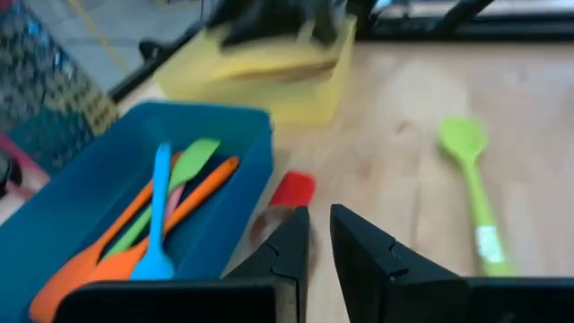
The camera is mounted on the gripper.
In this picture, how far from the camera is pixel (543, 61), in cm? 39.6 cm.
Figure out whether pixel (34, 248) or pixel (141, 160) is nearer the camera. Pixel (34, 248).
Estimate the true distance between pixel (218, 267) and pixel (278, 248). Use cm. 19.5 cm.
depth from camera for pixel (278, 248)
Use cm. 7.1 cm.
How far does pixel (543, 61) sit from pixel (34, 248), in cm? 64.0 cm.
